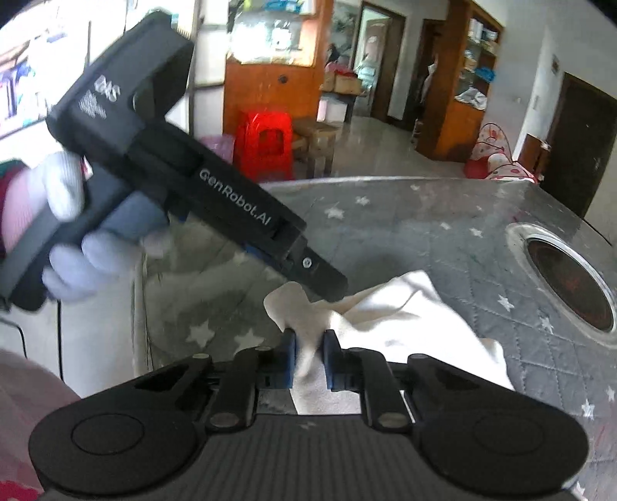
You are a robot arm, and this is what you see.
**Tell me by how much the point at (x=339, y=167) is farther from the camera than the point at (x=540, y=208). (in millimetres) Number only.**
1767

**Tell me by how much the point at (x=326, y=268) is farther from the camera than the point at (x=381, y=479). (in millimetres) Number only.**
124

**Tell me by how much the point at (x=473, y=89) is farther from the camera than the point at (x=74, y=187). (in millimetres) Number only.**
2561

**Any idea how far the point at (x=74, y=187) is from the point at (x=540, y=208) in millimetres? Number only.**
881

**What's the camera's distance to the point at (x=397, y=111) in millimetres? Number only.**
4061

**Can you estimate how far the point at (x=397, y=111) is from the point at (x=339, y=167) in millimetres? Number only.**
2706

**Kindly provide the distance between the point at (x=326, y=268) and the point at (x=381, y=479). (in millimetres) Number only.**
129

